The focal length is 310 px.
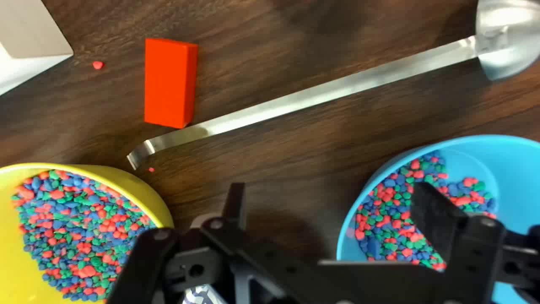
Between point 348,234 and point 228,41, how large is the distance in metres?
0.18

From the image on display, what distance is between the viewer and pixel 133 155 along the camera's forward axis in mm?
259

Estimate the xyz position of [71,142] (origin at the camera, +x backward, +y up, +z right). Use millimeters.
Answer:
(-267, 10, -172)

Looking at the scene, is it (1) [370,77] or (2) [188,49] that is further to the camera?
(1) [370,77]

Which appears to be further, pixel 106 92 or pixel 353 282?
pixel 106 92

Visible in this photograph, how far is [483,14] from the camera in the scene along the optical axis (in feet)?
0.69

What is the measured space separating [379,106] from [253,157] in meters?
0.11

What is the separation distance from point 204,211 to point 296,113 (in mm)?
126

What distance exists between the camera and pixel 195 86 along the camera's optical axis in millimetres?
246

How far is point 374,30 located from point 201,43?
0.428 feet

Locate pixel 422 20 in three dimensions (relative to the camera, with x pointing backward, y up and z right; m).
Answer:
(-0.226, 0.098, 0.110)

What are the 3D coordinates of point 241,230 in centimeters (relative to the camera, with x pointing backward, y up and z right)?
(-11.5, -2.8, -1.1)

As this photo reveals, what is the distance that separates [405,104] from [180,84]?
17.7 cm

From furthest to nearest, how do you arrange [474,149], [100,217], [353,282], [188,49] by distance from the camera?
[100,217]
[474,149]
[188,49]
[353,282]

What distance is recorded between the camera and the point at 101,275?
293mm

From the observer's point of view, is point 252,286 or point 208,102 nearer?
point 252,286

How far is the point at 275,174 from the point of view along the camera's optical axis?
0.28m

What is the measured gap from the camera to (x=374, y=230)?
0.27m

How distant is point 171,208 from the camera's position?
291 millimetres

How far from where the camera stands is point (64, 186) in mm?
239

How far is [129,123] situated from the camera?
25.9 cm

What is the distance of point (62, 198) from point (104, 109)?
7.8 cm

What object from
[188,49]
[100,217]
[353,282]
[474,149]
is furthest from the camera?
[100,217]
